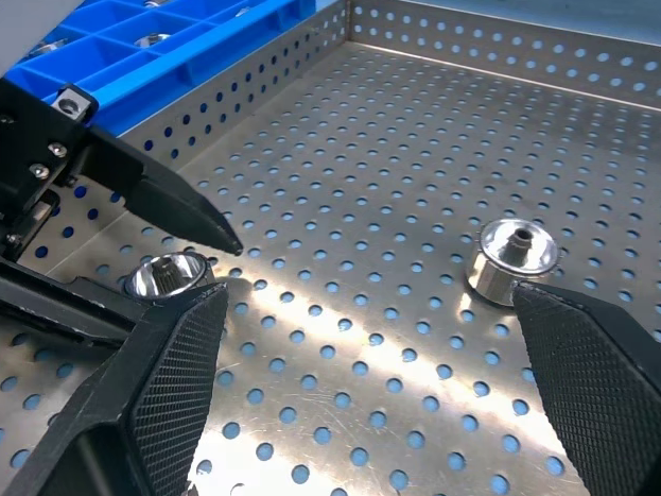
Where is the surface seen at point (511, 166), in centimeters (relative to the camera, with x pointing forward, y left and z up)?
(29.0, -12.5, 5.6)

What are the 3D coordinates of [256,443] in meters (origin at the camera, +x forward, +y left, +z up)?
(0.163, 0.029, -0.077)

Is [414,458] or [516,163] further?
[516,163]

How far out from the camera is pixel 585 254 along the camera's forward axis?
0.235m

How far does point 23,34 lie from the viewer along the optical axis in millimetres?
103

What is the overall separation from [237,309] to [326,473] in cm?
8.5

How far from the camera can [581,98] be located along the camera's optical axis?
0.358 meters

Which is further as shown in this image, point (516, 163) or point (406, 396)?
point (516, 163)

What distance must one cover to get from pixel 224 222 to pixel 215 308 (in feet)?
0.404

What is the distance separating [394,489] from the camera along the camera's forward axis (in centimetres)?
15.4

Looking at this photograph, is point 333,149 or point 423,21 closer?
point 333,149

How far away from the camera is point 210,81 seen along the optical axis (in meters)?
0.278

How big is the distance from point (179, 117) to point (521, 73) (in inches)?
11.73

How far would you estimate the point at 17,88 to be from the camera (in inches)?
5.50

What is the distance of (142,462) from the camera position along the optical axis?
0.060 metres

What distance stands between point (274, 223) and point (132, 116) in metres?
0.112

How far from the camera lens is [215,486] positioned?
153 millimetres

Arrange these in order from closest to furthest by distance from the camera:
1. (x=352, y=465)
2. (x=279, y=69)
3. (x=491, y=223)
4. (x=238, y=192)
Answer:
(x=352, y=465) < (x=491, y=223) < (x=238, y=192) < (x=279, y=69)

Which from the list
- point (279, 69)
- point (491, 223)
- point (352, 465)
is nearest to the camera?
point (352, 465)

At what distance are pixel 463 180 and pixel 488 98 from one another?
0.123 m

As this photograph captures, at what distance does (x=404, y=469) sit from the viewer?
0.159 meters

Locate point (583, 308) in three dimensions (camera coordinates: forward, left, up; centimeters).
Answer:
(7.8, -4.7, -1.1)

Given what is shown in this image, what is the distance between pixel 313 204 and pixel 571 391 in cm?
19.6
